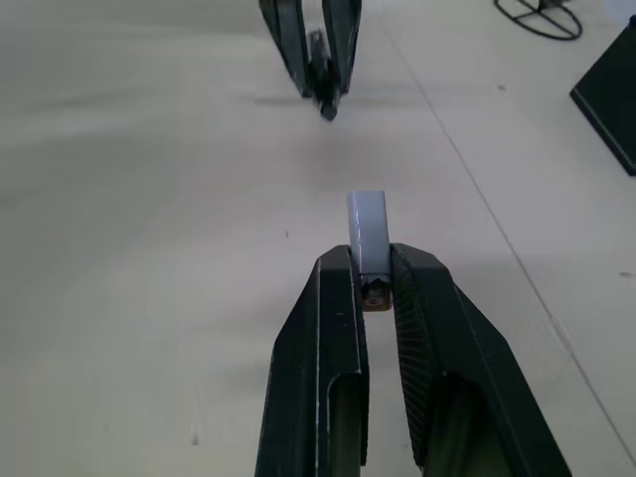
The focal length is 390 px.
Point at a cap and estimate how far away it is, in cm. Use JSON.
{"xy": [366, 234], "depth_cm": 9.6}
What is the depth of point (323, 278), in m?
0.077
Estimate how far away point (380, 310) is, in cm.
10.0
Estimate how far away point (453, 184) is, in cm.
28.4
